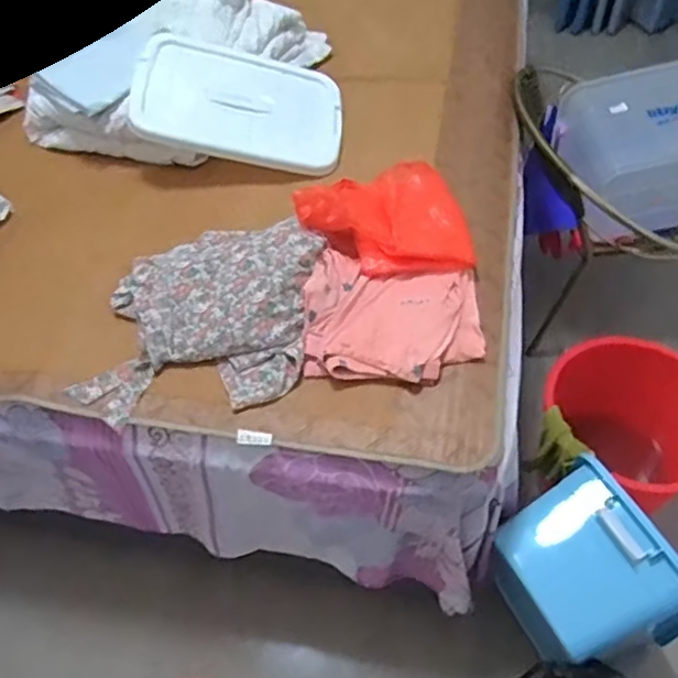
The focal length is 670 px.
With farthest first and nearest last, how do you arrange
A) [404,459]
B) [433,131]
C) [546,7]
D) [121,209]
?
[546,7] > [433,131] > [121,209] > [404,459]

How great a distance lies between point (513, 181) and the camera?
4.098 feet

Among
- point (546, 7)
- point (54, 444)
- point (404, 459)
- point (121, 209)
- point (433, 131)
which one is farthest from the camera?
point (546, 7)

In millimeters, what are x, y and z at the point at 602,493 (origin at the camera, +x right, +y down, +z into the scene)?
(405, 237, 1023)

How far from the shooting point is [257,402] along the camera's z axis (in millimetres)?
955

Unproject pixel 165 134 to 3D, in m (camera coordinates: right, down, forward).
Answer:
(-0.304, -0.358, 1.169)

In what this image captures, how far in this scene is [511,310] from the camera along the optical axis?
108.2cm

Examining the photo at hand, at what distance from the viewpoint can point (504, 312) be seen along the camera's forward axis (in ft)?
3.501

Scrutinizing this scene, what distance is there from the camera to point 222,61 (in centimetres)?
129.6

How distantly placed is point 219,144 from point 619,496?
896mm

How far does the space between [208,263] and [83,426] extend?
30.7 centimetres

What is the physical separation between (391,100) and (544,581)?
97.2cm

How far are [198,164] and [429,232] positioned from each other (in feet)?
1.557

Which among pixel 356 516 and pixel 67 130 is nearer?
pixel 356 516

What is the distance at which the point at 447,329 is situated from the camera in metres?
1.003

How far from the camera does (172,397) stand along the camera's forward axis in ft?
3.166

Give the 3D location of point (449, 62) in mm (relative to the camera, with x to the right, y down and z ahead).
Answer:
(245, -613, 1477)

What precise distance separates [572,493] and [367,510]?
33.6 cm

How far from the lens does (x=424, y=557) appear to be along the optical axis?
1052 millimetres

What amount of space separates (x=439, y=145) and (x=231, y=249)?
20.33 inches

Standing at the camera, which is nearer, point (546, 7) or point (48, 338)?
point (48, 338)

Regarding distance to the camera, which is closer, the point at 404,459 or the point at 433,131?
the point at 404,459

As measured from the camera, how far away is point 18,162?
1.313 m
